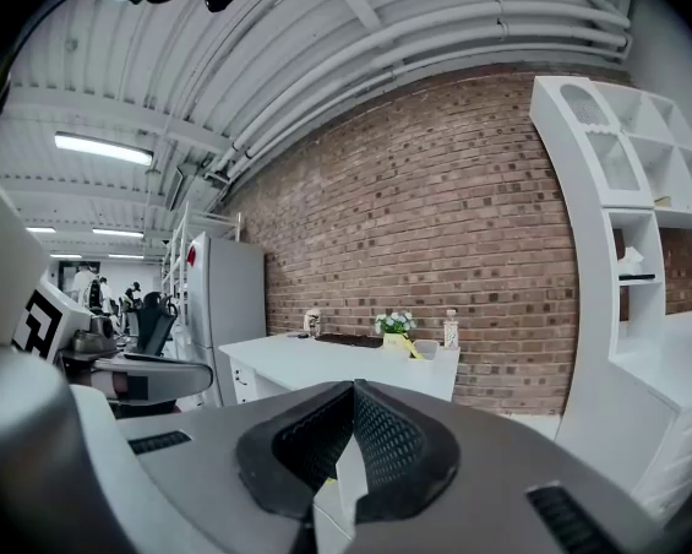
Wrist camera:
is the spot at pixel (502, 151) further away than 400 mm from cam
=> Yep.
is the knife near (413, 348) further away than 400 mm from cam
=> Yep.
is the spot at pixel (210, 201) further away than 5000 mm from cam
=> Nope.
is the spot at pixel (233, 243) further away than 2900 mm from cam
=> Nope.
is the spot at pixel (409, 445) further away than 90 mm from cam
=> Nope.
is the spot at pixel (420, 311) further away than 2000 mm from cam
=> Nope.
